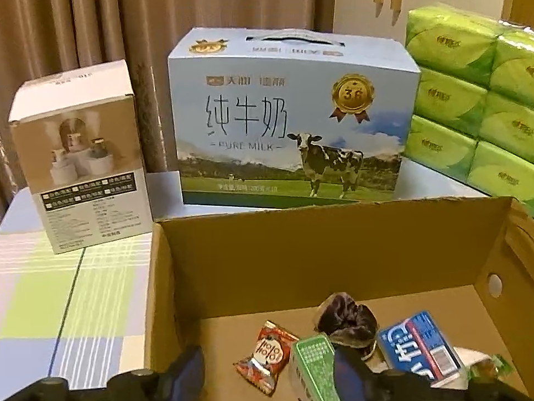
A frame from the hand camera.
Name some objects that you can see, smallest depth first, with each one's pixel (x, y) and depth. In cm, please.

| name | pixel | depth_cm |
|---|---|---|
| blue milk box | [415, 344] | 32.5 |
| red snack packet | [272, 353] | 36.1 |
| dark brown scrunchie | [346, 322] | 36.4 |
| white brown product box | [75, 134] | 36.7 |
| blue milk box | [288, 118] | 43.6 |
| green tissue pack | [461, 45] | 45.2 |
| green tissue pack | [455, 103] | 51.2 |
| green tissue pack | [430, 144] | 58.0 |

